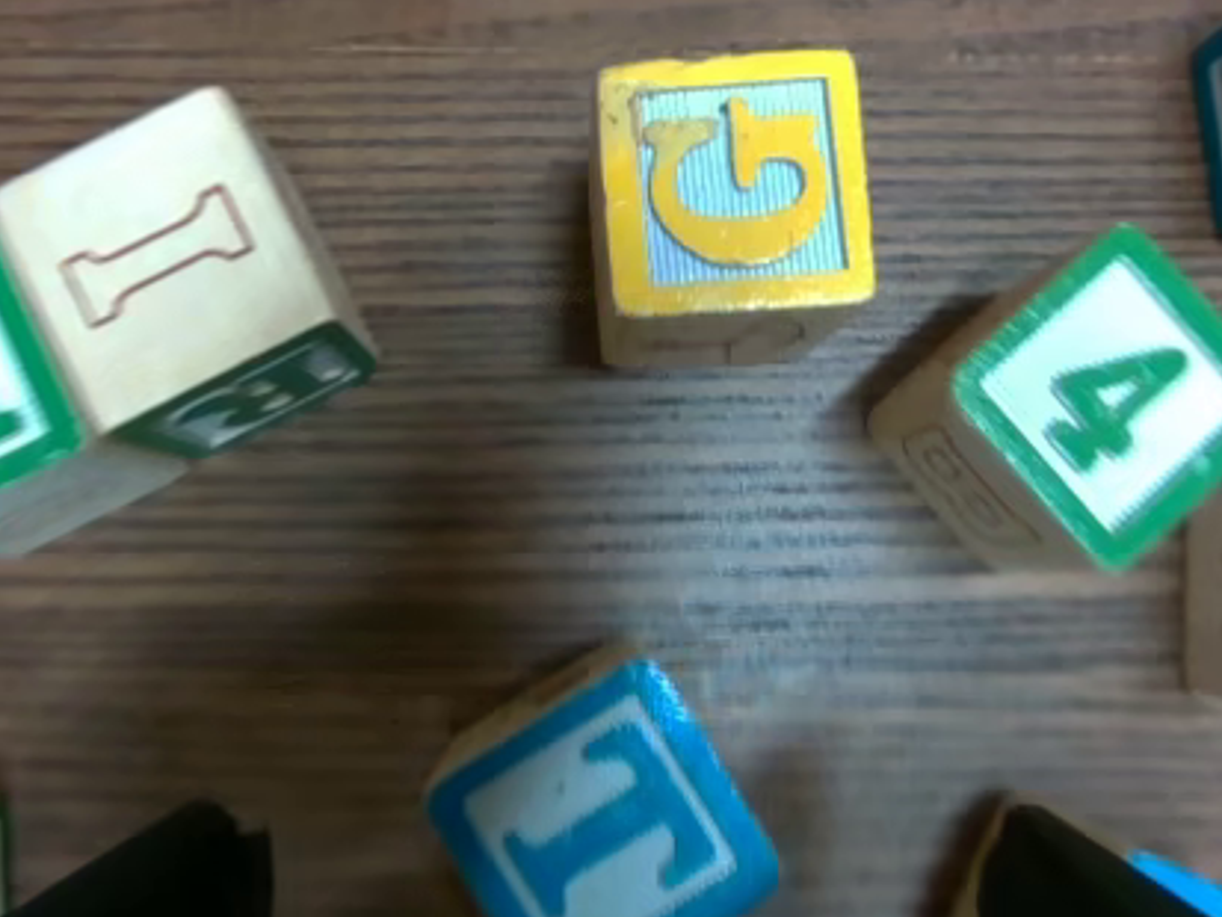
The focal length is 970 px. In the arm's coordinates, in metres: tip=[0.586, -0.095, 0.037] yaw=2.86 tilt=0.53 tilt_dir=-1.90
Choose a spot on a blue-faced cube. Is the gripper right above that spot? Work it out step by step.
Blue-faced cube: pixel (611, 847)
Going straight down, the gripper lands at: (580, 840)
Offset right in the picture: about 0.003 m
Offset up in the picture: about -0.001 m
Picture right, in the arm's axes = (cos(yaw), sin(yaw)) = (cos(2.86), sin(2.86)) = (-0.961, 0.278)
Picture up, in the arm's axes = (-sin(yaw), cos(yaw)) = (-0.278, -0.961)
Move = offset right * picture right + offset up * picture up = 0.003 * (-0.961, 0.278) + (-0.001) * (-0.278, -0.961) = (-0.003, 0.002) m
Goal = tip + move = (0.586, -0.095) + (-0.003, 0.002) = (0.583, -0.093) m
Distance to move = sqrt((-0.003)^2 + 0.002^2) = 0.004 m
Lined up (within 0.02 m)? 0.004 < 0.02, so yes
